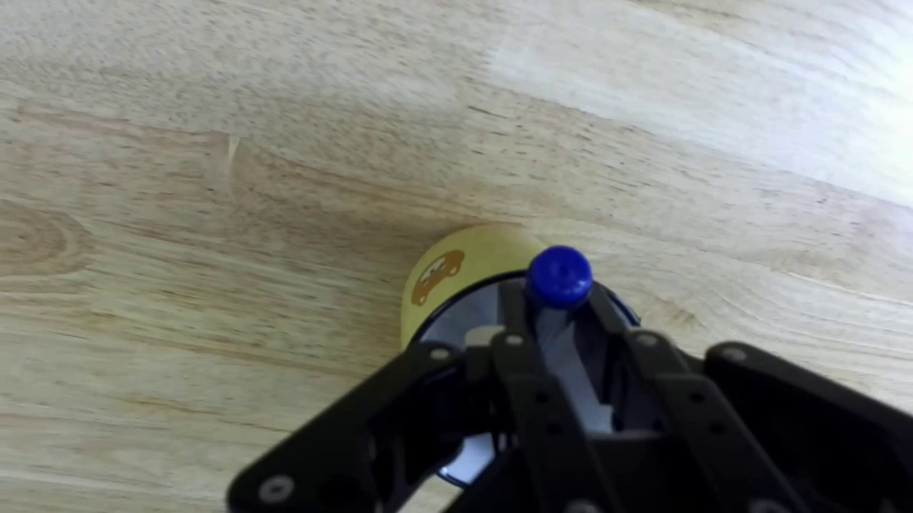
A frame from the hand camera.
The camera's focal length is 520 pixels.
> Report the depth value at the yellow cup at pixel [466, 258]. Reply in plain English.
21 cm.
